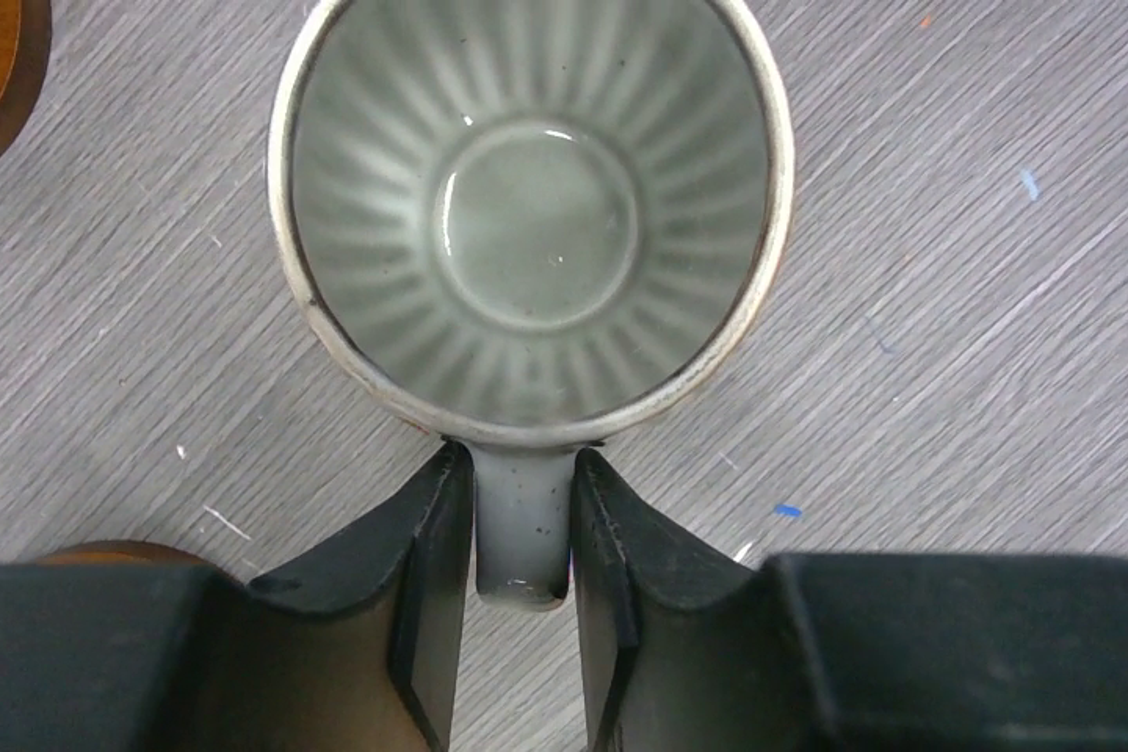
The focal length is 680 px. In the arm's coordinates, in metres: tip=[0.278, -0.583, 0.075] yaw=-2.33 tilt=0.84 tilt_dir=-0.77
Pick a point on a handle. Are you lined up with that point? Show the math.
Handle: pixel (522, 478)
Where the gripper would land if lowered straight down: (517, 461)
Error right in the image ≈ 0.001 m
Error up in the image ≈ 0.002 m
Image right, in the arm's axes = (cos(yaw), sin(yaw)) = (cos(-2.33), sin(-2.33)) = (-0.688, -0.725)
Image up, in the arm's axes = (-sin(yaw), cos(yaw)) = (0.725, -0.688)
Move = error right × image right + error up × image up = 0.001 × (-0.688, -0.725) + 0.002 × (0.725, -0.688) = (0.001, -0.002) m
New position = tip + move = (0.278, -0.583) + (0.001, -0.002) = (0.279, -0.585) m
Distance to move = √(0.001² + (-0.002)²) = 0.002 m
Lined up (within 0.02 m)? 0.002 < 0.02, so yes
